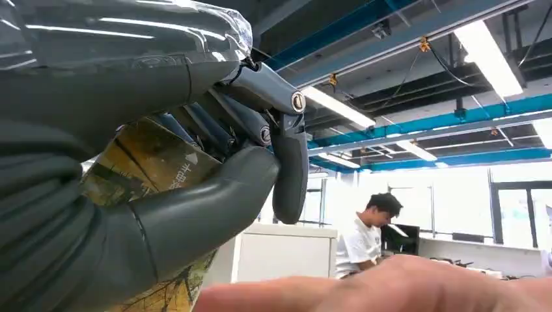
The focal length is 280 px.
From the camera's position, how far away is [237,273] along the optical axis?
0.43 meters

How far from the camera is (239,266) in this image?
16.90 inches

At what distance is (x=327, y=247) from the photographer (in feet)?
1.75
